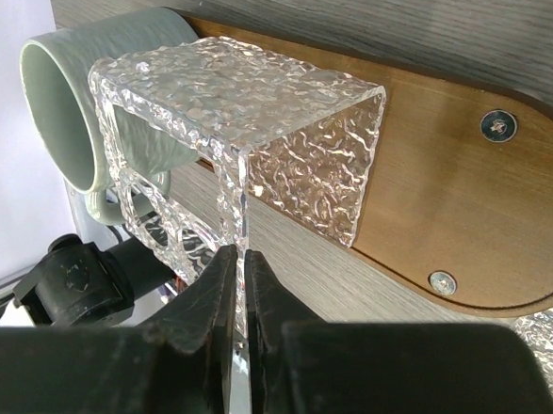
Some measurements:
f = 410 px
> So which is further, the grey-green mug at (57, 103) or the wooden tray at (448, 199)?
grey-green mug
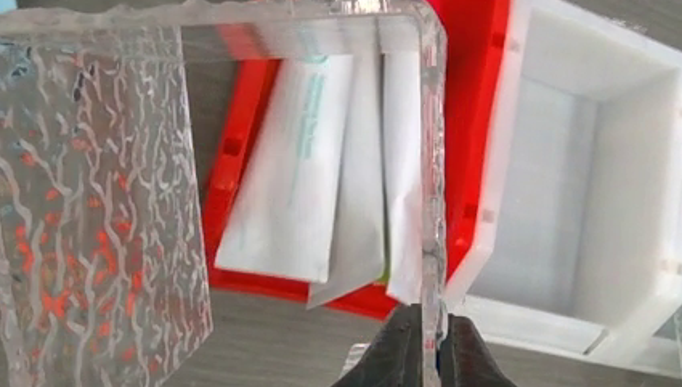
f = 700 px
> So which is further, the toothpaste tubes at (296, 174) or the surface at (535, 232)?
surface at (535, 232)
